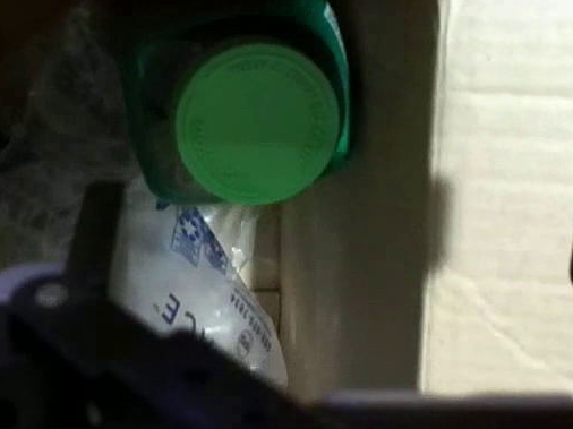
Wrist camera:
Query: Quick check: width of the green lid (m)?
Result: 0.054m
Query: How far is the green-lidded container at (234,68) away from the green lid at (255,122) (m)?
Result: 0.019m
